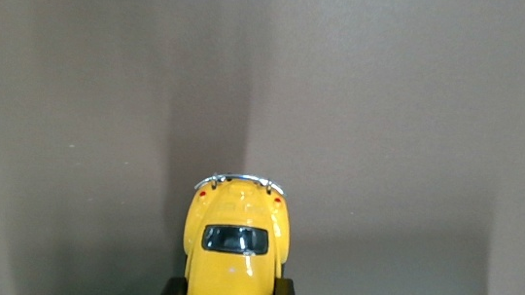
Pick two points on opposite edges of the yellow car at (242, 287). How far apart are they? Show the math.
Real span ≈ 3.4 cm
Edges: (188, 283), (273, 290)
Apparent span = √((273 − 188)² + (290 − 283)²) = 85 px
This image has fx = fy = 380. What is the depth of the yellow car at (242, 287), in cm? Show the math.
Distance = focal length × real span / apparent span = 380 × 3.4 / 85 = 15.2 cm
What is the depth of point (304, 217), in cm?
25.4
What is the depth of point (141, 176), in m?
0.247
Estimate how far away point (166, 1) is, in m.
0.226
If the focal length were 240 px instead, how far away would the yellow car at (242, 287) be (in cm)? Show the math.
Distance = focal length × real span / apparent span = 240 × 3.4 / 85 = 9.6 cm
